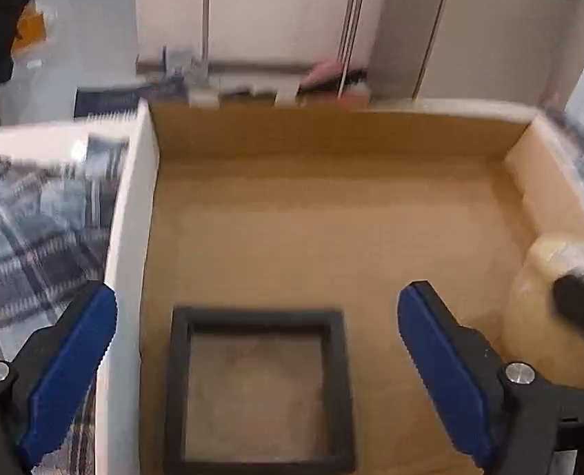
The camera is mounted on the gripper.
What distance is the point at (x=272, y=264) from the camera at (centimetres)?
20.2 centimetres

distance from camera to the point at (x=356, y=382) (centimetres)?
17.5 centimetres

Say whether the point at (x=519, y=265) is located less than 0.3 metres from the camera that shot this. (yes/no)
Yes

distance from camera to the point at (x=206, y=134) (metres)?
0.212 metres

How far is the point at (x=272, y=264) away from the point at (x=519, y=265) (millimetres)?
145 millimetres

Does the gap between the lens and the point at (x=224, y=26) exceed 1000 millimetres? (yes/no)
Yes

